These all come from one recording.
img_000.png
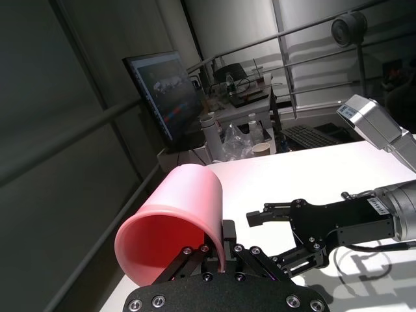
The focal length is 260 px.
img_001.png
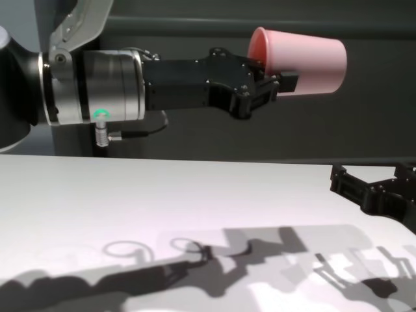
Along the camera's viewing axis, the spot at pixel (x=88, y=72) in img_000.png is 1261 mm out.
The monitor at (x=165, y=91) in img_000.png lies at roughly 1138 mm from the camera.
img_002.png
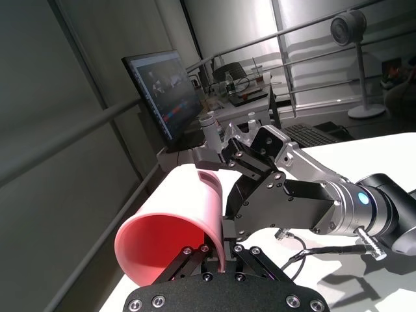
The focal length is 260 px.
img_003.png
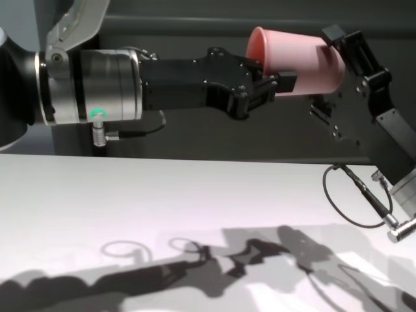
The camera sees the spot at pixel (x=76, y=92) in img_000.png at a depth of 1161 mm.
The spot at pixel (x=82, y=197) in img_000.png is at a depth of 1042 mm.
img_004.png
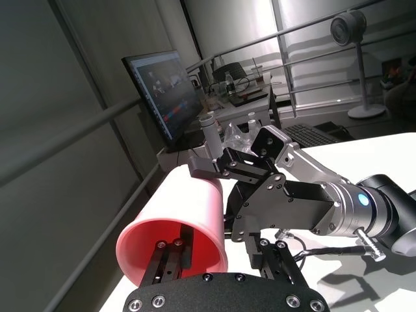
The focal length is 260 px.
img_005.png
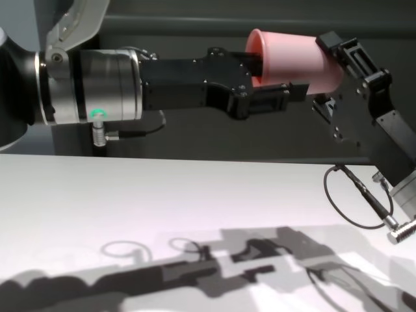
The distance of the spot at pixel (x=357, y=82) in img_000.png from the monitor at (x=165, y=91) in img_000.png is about 2623 mm.
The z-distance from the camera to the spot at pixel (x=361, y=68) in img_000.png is 2434 mm.
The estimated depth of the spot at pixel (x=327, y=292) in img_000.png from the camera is 324 mm.
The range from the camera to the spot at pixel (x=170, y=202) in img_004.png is 149 mm.
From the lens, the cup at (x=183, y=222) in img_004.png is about 133 mm away.
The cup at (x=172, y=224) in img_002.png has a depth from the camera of 209 mm.
